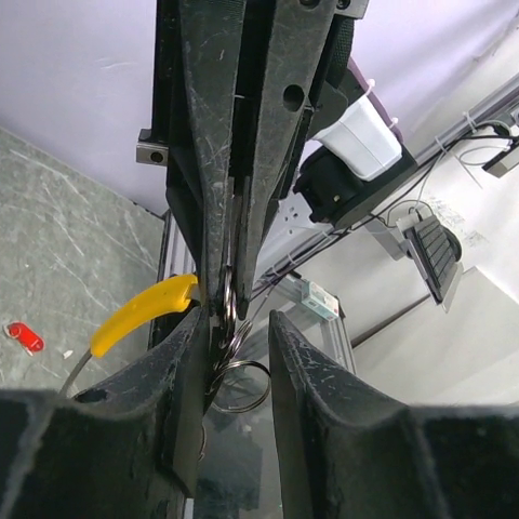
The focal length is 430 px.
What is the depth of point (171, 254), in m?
0.85
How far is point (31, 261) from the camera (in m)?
0.63
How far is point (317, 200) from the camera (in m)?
0.54
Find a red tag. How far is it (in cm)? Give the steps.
Location: (18, 330)
Endpoints: (10, 324), (42, 349)
Apparent size = √((42 − 10)² + (349 − 324)²) = 41 px
Actual size ≈ 5.1 cm
Depth = focal length × actual size ÷ apparent size = 430 × 5.1 ÷ 41 = 53.5 cm
